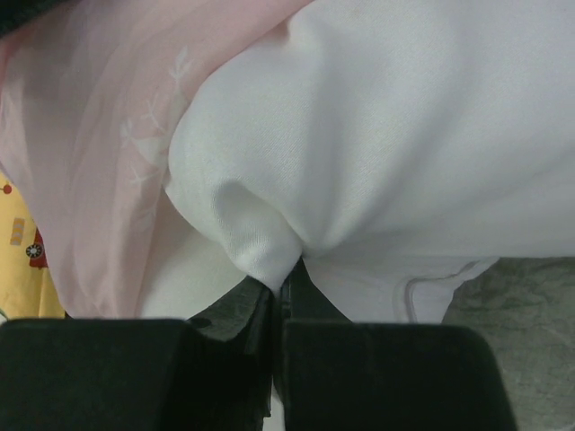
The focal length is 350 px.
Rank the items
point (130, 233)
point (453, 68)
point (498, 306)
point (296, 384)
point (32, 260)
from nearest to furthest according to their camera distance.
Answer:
point (296, 384)
point (453, 68)
point (130, 233)
point (498, 306)
point (32, 260)

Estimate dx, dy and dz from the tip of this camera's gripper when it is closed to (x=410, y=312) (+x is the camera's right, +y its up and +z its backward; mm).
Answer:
(62, -30, -23)

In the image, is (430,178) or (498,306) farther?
(498,306)

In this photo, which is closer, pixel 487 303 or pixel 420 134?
pixel 420 134

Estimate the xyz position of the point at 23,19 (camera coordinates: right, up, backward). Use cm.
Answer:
(-12.3, 8.8, -15.9)

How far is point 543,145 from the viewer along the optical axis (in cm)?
10.8

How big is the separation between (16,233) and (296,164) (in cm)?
55.8

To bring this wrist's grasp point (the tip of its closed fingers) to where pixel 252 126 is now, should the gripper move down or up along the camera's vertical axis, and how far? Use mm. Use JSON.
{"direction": "up", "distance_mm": 45}

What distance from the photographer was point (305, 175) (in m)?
0.107

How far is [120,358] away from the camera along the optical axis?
31 millimetres

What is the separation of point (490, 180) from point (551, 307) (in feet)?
0.541

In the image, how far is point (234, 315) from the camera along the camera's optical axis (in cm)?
7.9

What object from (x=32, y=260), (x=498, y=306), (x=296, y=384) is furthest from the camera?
(x=32, y=260)

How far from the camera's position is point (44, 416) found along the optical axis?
2.9 centimetres

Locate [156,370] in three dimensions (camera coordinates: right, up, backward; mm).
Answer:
(-12, -14, -31)

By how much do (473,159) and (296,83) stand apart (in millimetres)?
61

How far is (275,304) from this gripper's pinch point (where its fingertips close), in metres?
0.057

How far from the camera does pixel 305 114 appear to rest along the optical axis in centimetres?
10.5

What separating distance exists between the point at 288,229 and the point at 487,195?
2.71 inches

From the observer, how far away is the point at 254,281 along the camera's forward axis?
0.104m

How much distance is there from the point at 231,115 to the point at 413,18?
6.3 centimetres

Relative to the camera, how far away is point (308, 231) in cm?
11.8

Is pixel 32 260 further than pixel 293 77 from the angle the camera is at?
Yes

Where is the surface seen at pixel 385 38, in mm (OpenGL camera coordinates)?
(28, 55, -109)

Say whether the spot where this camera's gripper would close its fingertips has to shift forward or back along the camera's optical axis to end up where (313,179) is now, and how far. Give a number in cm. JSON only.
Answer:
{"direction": "back", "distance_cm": 4.1}

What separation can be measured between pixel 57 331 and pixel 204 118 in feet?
0.288

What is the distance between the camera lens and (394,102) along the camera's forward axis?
107mm
